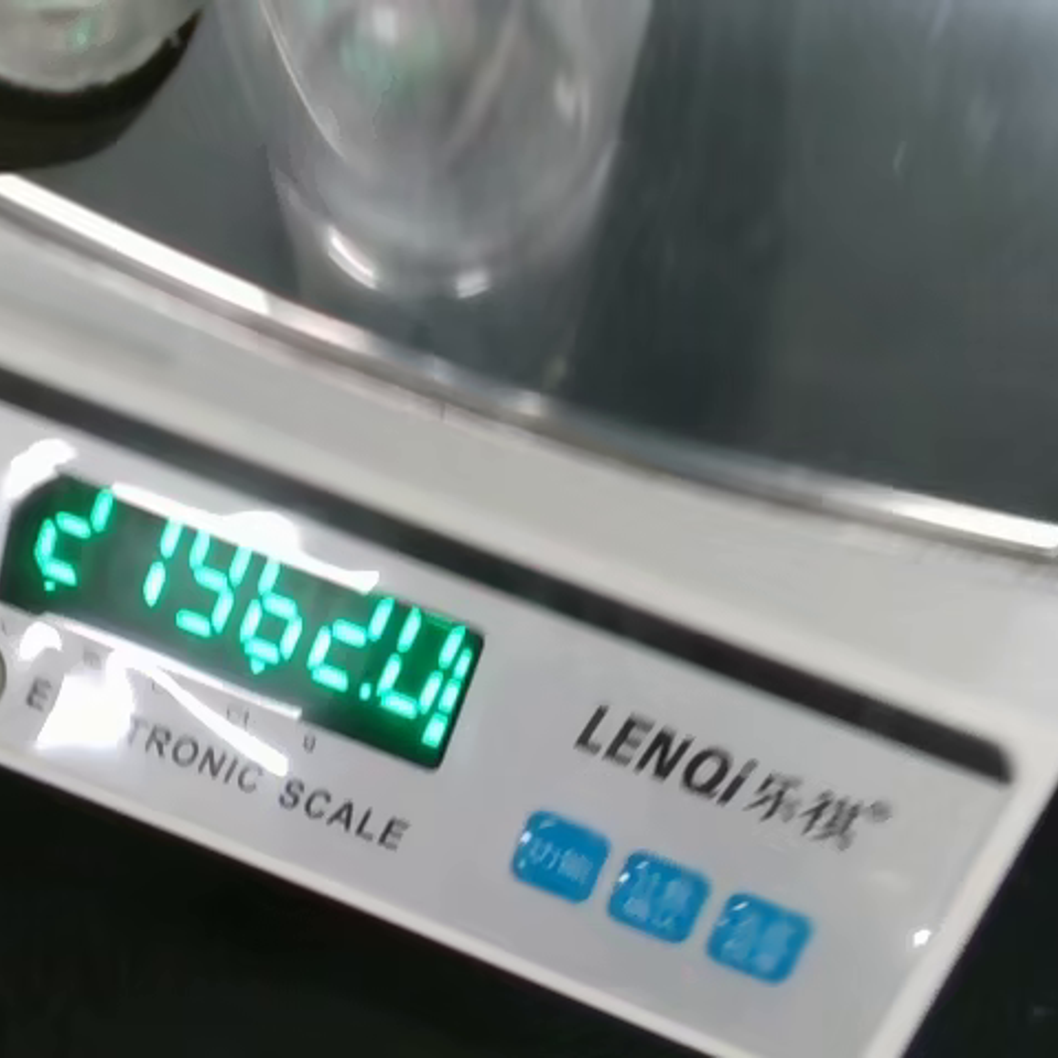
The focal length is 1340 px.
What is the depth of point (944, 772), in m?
0.190
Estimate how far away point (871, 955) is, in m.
0.200
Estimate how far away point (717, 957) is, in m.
0.206
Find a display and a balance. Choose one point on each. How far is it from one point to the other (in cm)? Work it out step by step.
Display: at (378, 671), depth ≈ 20.2 cm
Balance: at (655, 671), depth ≈ 19.3 cm
Gap in the image plane ≈ 4.0 cm
Depth gap = 20.2 − 19.3 = 0.9 cm
Straight-line distance = √(gap in the image plane² + depth gap²) = √(4.0² + 0.9²) = 4.1 cm
